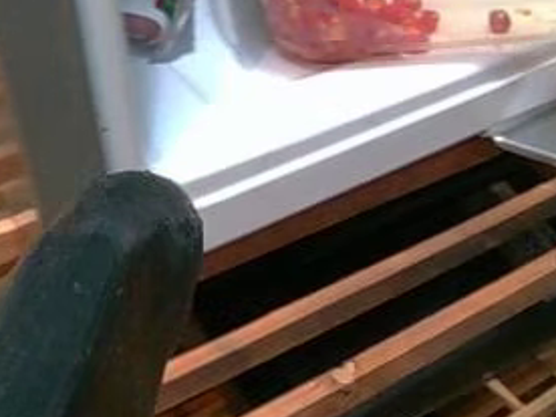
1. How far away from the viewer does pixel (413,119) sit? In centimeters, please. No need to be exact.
Around 31 centimeters.
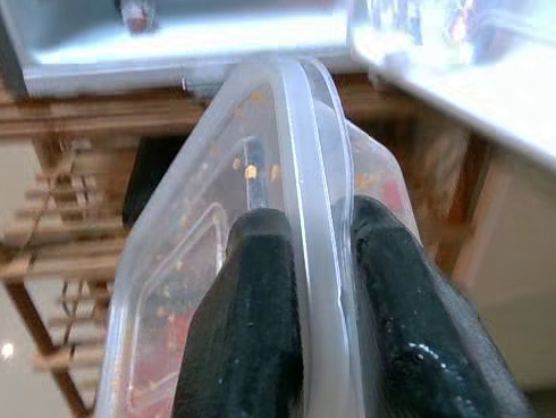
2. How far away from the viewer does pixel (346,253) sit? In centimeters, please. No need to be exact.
Around 8 centimeters.
